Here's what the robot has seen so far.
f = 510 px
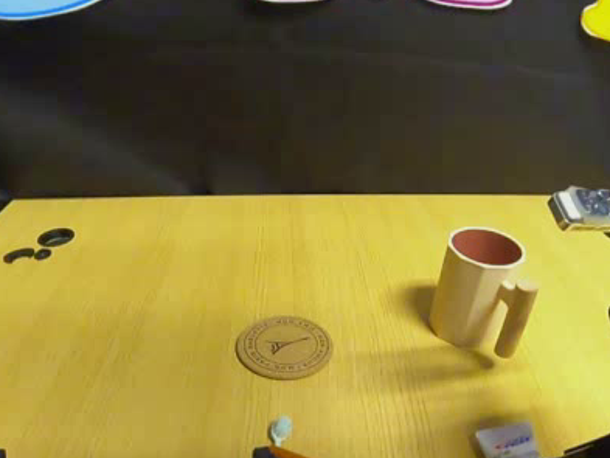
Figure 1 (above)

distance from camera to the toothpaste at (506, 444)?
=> 34.7cm.
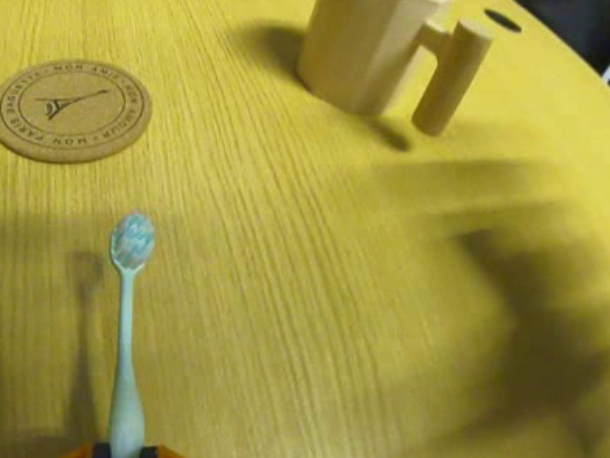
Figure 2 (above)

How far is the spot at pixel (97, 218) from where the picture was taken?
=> 20.0cm.
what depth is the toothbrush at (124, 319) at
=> 15.1cm.
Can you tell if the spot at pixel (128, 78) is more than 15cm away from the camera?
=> Yep.
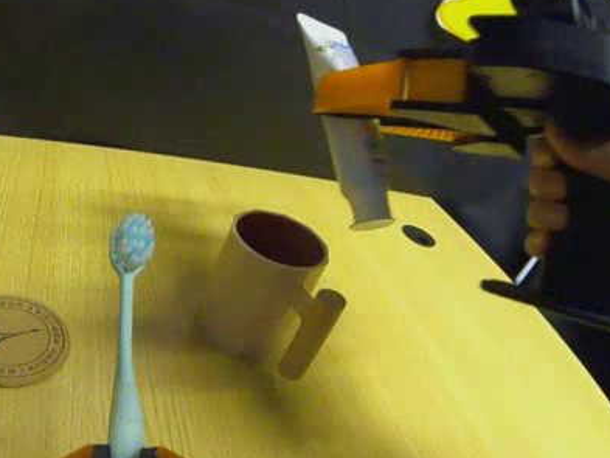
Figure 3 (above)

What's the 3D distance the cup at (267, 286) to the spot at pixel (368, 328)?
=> 16.0cm.
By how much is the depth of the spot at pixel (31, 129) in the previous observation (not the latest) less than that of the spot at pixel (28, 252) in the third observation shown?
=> 14.7cm.
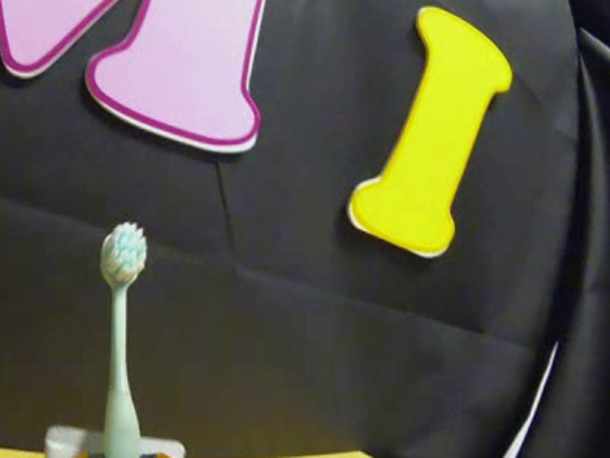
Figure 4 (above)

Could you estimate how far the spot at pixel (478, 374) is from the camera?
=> 65.4cm.
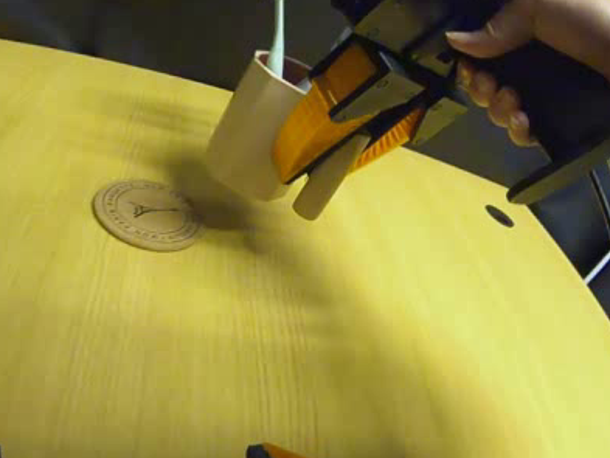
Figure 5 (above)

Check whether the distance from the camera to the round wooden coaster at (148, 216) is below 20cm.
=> Nope.
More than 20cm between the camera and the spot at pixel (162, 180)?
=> Yep.
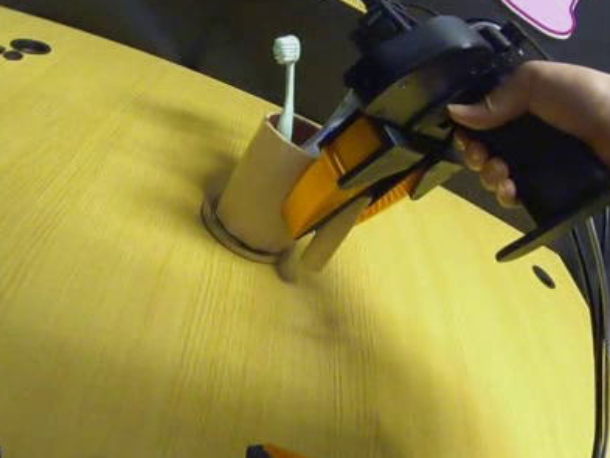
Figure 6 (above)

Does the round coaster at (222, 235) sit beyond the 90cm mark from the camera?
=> Nope.
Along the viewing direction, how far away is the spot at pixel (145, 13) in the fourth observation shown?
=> 33.4cm.
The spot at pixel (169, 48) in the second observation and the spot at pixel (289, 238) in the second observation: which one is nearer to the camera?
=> The spot at pixel (289, 238) in the second observation.
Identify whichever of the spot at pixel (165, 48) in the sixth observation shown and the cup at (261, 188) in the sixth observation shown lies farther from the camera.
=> The spot at pixel (165, 48) in the sixth observation shown.
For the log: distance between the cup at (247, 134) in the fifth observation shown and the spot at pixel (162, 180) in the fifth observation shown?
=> 10.6cm.
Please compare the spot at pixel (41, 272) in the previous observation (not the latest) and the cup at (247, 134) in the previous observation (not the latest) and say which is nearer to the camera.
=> The spot at pixel (41, 272) in the previous observation (not the latest).
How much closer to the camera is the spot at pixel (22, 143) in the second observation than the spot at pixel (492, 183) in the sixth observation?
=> 7.9cm.
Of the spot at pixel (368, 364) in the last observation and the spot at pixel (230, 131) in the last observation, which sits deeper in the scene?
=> The spot at pixel (230, 131) in the last observation.
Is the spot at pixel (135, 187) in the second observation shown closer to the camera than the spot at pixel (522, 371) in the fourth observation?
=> Yep.
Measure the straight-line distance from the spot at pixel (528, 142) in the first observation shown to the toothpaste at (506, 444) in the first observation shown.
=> 51.3cm.
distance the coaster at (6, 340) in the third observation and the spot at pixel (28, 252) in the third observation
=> 11.1cm.
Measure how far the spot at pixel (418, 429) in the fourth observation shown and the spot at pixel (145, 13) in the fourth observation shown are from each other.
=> 61.1cm.
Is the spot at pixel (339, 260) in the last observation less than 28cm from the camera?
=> Nope.
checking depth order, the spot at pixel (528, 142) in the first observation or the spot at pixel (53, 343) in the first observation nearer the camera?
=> The spot at pixel (53, 343) in the first observation.
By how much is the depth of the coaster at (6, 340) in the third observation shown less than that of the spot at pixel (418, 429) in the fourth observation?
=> 32.1cm.
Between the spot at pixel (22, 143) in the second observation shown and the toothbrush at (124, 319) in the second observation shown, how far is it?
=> 12.7cm.
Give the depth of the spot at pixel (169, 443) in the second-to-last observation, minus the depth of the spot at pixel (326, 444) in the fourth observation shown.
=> -29.2cm.
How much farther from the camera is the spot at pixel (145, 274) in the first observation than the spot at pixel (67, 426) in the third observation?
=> 29.4cm.
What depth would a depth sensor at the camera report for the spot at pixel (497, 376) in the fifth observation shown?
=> 39.7cm.
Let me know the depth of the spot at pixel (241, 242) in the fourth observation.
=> 41.2cm.
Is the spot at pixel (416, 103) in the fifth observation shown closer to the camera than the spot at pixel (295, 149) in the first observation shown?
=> Yep.
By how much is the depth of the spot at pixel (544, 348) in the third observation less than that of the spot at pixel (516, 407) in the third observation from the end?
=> 15.0cm.
